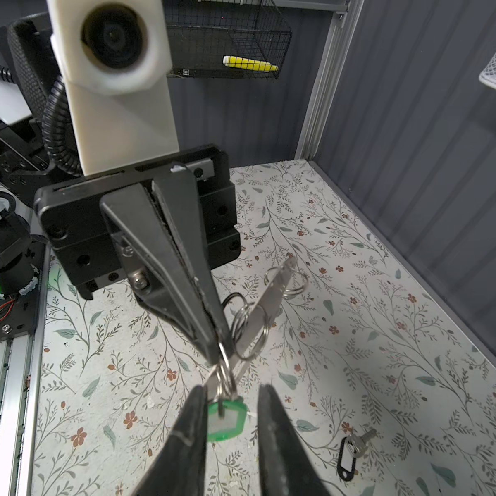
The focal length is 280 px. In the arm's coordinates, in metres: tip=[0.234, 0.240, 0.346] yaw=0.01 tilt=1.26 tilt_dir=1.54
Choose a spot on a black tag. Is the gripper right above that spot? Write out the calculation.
Black tag: pixel (346, 457)
Where the gripper would land: (226, 413)
Offset right in the picture ≈ 0.194 m
Offset up in the picture ≈ 0.042 m, after correcting for the viewing angle (in raw pixels, the point is below the landing spot)
Picture right, in the arm's axes = (cos(yaw), sin(yaw)) = (cos(0.01), sin(0.01)) = (1.000, 0.010)
Picture up, in the arm's axes = (-sin(yaw), cos(yaw)) = (-0.010, 1.000)
Move = offset right × picture right + offset up × picture up = 0.194 × (1.000, 0.010) + 0.042 × (-0.010, 1.000) = (0.194, 0.044) m
Target = tip + move = (0.234, 0.240) + (0.194, 0.044) = (0.428, 0.284) m
Length of the move = √(0.194² + 0.044²) = 0.199 m
Lined up (within 0.02 m)? 0.199 ≥ 0.02, so no
